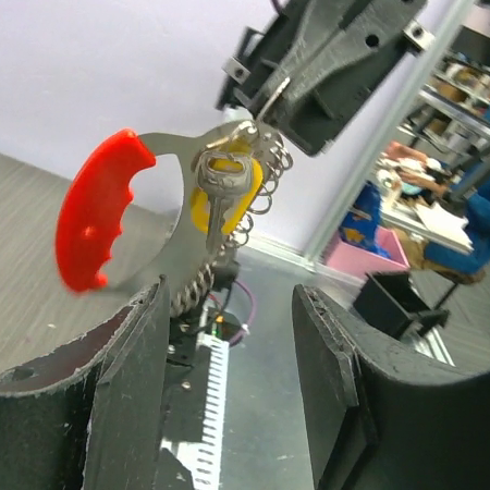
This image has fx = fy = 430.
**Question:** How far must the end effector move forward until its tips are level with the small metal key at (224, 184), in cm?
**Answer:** 4.0 centimetres.

